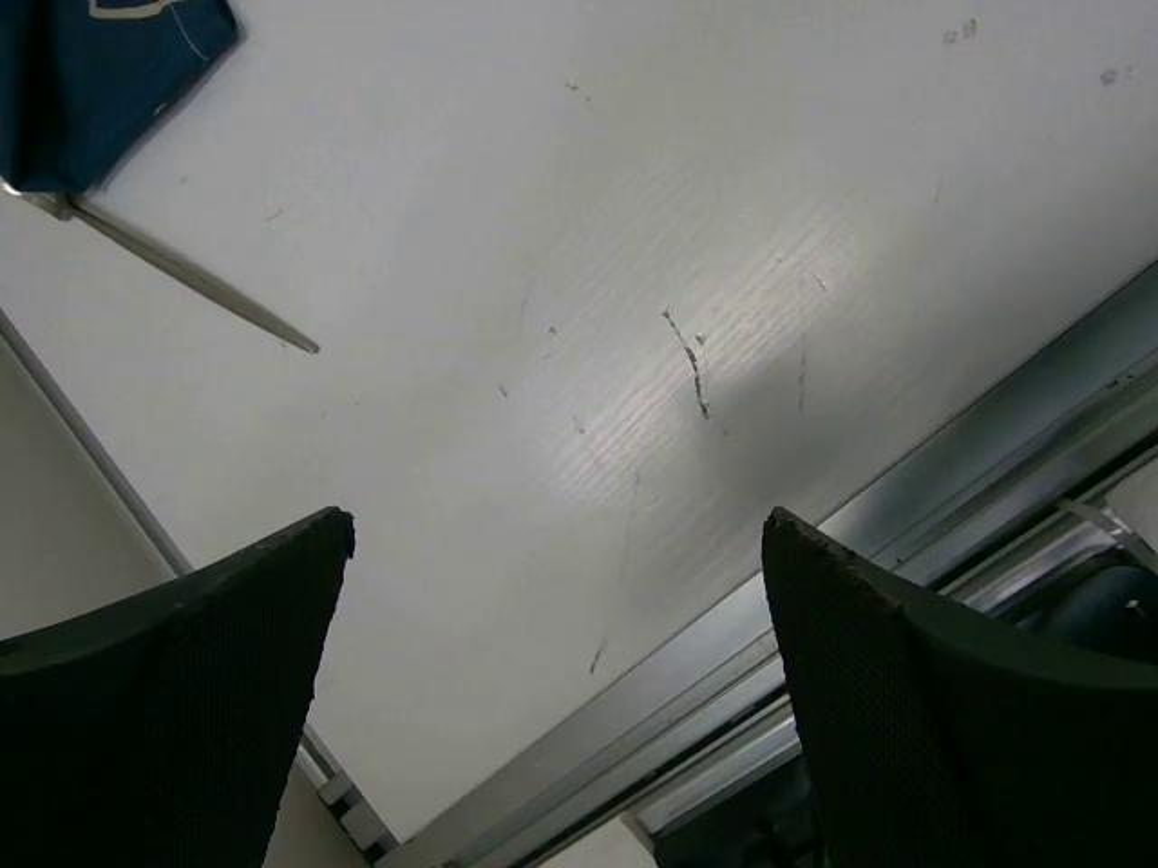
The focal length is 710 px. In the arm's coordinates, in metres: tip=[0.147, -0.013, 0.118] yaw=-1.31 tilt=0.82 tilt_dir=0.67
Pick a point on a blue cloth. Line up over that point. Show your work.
Blue cloth: pixel (91, 67)
Going straight down, the gripper lands at: (684, 447)
Gap right in the picture ≈ -0.277 m
Gap up in the picture ≈ 0.157 m
Picture right, in the arm's axes = (cos(yaw), sin(yaw)) = (cos(-1.31), sin(-1.31)) = (0.258, -0.966)
Picture up, in the arm's axes = (-sin(yaw), cos(yaw)) = (0.966, 0.258)
Move = gap right × picture right + gap up × picture up = -0.277 × (0.258, -0.966) + 0.157 × (0.966, 0.258) = (0.080, 0.308) m
New position = tip + move = (0.147, -0.013) + (0.080, 0.308) = (0.227, 0.295) m
Distance to move = √(0.080² + 0.308²) = 0.318 m
Already lined up (within 0.02 m)? 0.318 ≥ 0.02, so no
